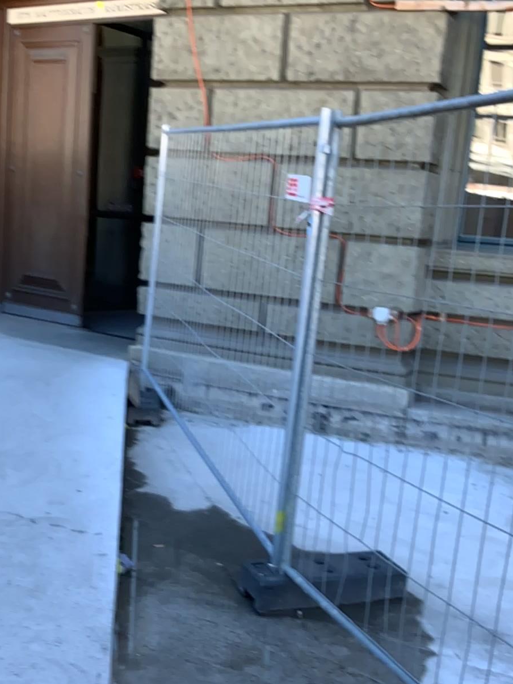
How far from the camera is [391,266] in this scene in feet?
9.96

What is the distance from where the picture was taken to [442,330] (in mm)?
2786

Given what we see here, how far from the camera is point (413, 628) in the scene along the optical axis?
3.54 meters

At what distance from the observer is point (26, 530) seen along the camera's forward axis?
393 cm

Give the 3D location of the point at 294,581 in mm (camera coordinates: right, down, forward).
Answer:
(159, 1009, 3813)

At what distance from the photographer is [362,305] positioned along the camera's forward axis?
3.20m

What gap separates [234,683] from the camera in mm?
3038

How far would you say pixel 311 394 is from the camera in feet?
11.8

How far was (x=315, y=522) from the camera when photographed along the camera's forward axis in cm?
459

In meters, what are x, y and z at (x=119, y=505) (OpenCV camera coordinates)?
(-0.68, 0.81, 4.51)

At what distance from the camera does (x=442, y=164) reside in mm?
2814

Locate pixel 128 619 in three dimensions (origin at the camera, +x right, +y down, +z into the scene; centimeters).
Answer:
(-49, 105, 342)
